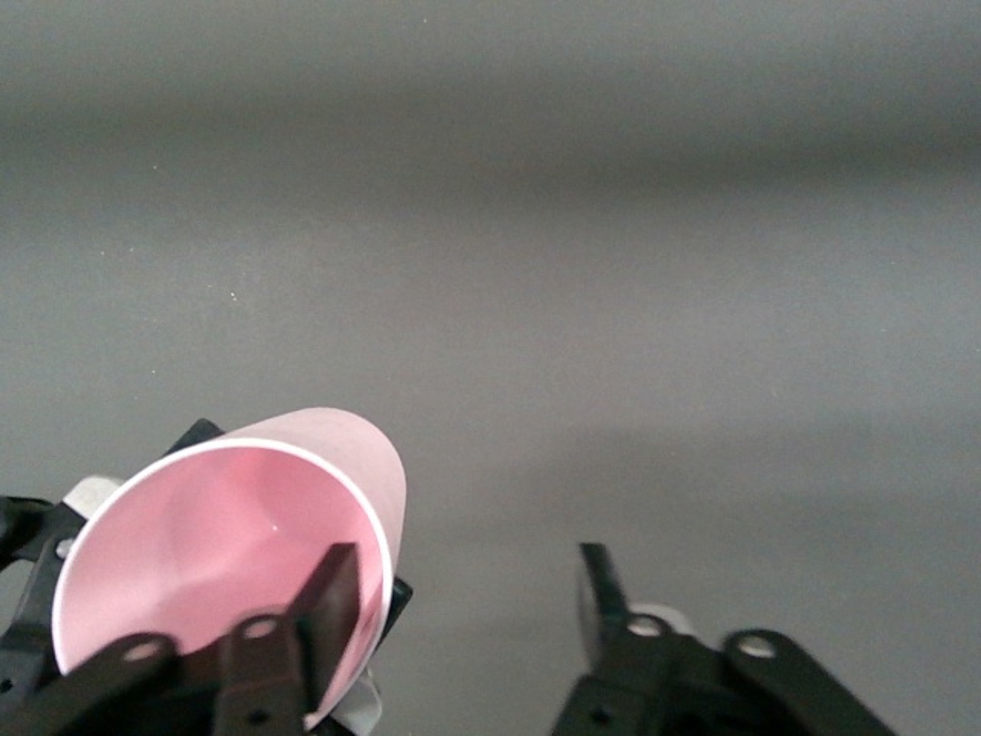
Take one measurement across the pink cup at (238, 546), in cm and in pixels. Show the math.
Actual size ≈ 7.8 cm
Opposite edges: (89, 521), (393, 573)
Size in pixels = sqrt((393 - 89)^2 + (573 - 521)^2) = 308 px
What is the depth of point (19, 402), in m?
0.444
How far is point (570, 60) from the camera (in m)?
0.413
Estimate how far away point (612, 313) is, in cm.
42.1
